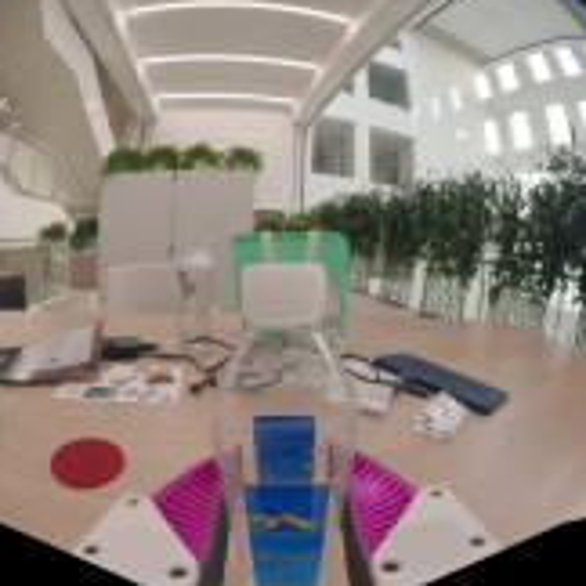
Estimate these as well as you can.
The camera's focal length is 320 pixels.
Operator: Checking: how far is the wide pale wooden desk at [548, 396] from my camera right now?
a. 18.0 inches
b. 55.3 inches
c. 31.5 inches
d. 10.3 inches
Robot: a.
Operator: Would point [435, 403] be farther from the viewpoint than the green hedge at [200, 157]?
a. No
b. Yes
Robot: a.
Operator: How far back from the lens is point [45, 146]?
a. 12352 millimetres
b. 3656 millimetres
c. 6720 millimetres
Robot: b.
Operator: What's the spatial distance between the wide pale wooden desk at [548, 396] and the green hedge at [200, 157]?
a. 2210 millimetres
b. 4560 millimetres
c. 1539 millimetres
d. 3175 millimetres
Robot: d.
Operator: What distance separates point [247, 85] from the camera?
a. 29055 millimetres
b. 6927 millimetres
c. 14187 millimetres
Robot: b.
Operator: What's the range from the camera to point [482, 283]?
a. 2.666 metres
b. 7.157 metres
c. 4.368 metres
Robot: a.
